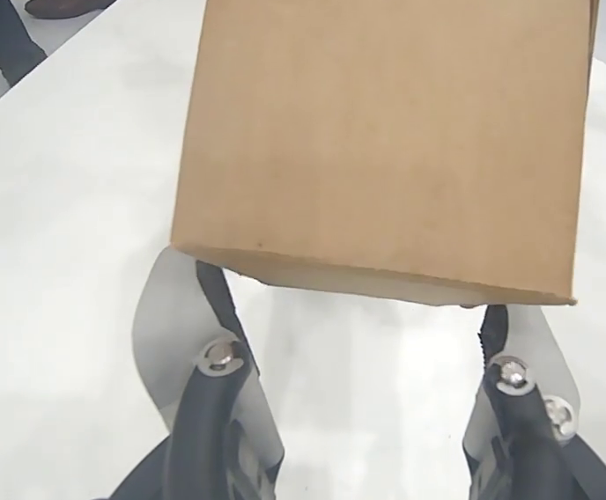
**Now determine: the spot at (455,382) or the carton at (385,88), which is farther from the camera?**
the spot at (455,382)

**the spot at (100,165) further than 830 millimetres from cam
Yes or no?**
no

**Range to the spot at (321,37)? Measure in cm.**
roughly 8.7 centimetres

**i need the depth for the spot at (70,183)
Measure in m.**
roughly 0.332 metres

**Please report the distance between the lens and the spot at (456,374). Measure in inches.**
roughly 11.0 inches

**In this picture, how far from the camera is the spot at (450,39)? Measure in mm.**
roughly 87 millimetres

